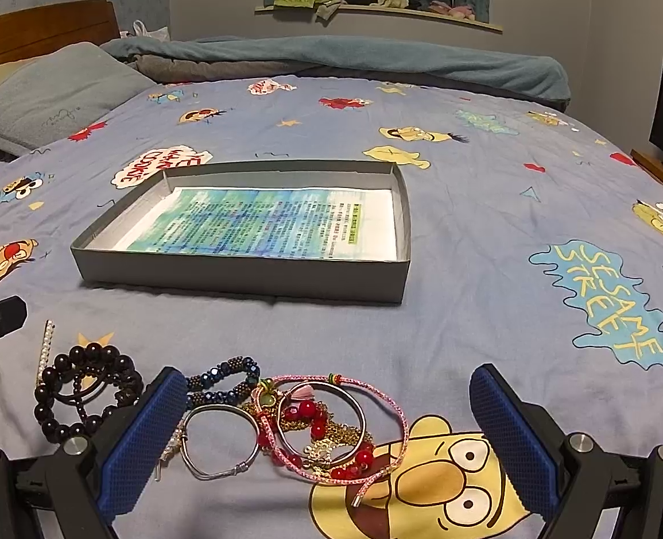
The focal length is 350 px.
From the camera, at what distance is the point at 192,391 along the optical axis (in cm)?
19.4

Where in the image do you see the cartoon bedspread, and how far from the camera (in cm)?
(530,196), 40.3 cm

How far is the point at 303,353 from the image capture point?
215 mm

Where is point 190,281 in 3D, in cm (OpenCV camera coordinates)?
(-10.8, 0.9, 25.6)

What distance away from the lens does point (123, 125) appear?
69.6 centimetres

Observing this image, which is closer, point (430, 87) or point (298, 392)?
point (298, 392)

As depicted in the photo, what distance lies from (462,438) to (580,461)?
124 millimetres

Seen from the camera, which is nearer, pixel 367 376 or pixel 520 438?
pixel 520 438

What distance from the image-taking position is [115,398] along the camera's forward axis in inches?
7.05

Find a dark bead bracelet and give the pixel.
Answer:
(85, 391)

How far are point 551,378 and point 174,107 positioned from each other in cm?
97.3

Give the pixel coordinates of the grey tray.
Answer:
[237, 282]

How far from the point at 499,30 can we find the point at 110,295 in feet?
8.32

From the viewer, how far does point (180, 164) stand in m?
0.49

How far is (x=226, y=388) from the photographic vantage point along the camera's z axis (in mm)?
196

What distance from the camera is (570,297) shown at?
0.831 feet

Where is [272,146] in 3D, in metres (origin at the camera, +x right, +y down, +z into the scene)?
(-0.093, -0.198, 0.539)

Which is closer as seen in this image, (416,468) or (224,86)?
(416,468)

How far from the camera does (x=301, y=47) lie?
3.505 feet

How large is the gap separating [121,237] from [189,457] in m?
0.27
